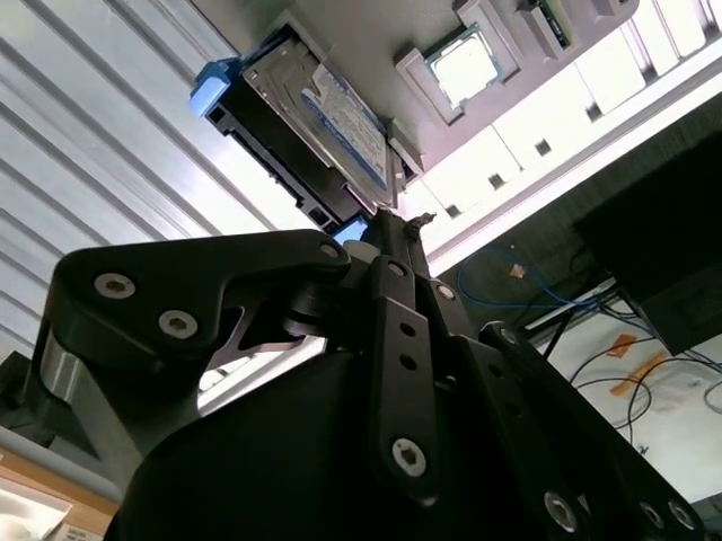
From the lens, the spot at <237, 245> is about 10 centimetres away.
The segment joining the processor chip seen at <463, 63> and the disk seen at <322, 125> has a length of 13 centimetres.
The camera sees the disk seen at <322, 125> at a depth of 19 centimetres.
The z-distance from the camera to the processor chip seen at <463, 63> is 27 centimetres.
